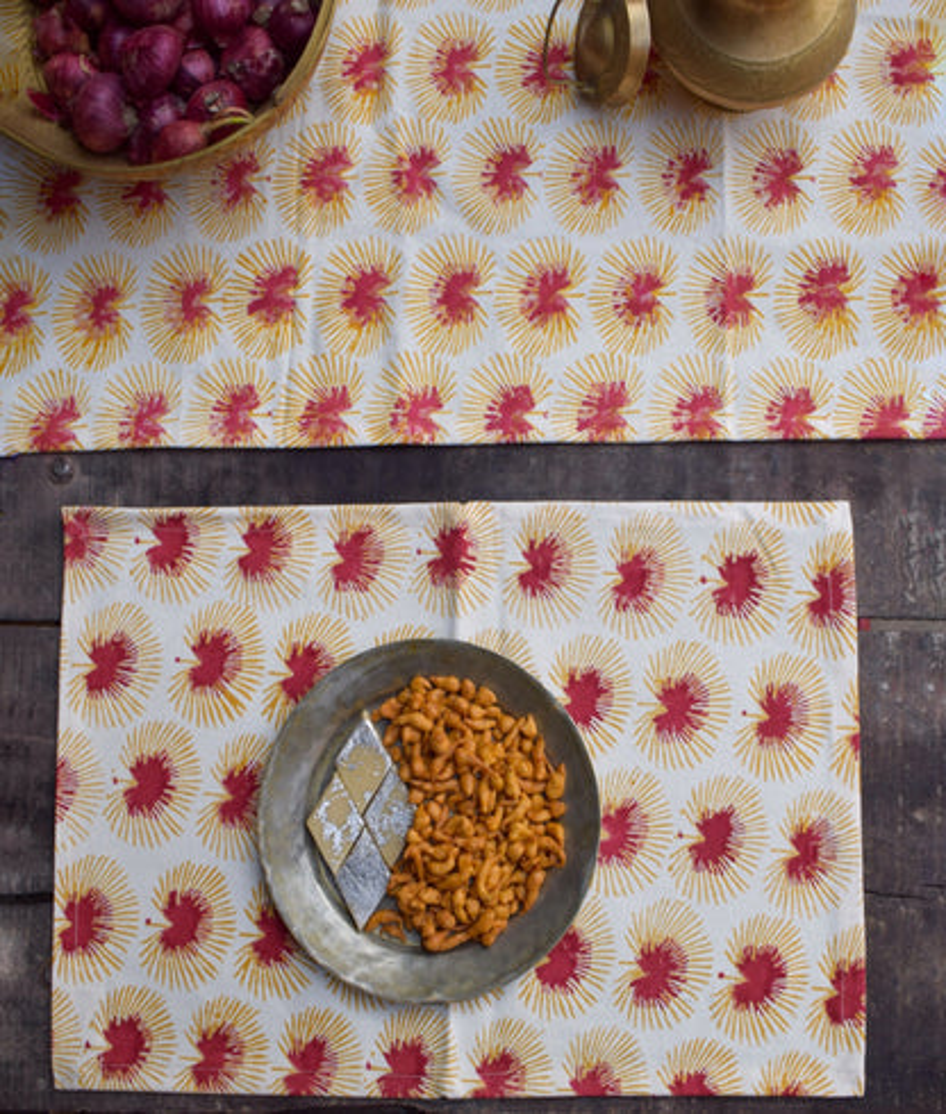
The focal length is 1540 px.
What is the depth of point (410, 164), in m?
0.940
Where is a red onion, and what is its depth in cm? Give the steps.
Position in the image: (103, 114)
Edges: (103, 73), (103, 153)
Apparent size = 153 - 73 = 80 px
Actual size ~ 4.5 cm
Distance = focal length * actual size / apparent size = 1540 * 4.5 / 80 = 86.6 cm
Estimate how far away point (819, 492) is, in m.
0.927
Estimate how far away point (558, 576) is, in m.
0.916
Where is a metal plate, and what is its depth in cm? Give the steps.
Position in the image: (314, 880)
Edges: (378, 649), (446, 999)
Apparent size = sqrt((446 - 378)**2 + (999 - 649)**2) = 357 px
Actual size ~ 20.6 cm
Distance = focal length * actual size / apparent size = 1540 * 20.6 / 357 = 88.9 cm
